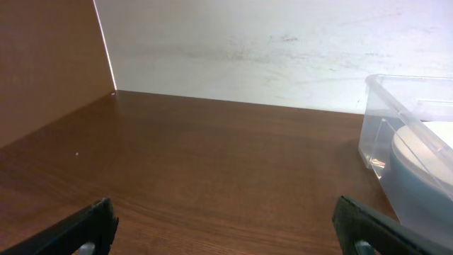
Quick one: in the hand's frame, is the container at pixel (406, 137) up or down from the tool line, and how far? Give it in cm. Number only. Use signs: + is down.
5.5

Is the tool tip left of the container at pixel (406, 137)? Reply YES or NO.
YES.

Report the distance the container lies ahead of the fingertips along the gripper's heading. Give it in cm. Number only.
16.6

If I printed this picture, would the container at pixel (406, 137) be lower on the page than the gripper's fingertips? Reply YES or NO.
NO.

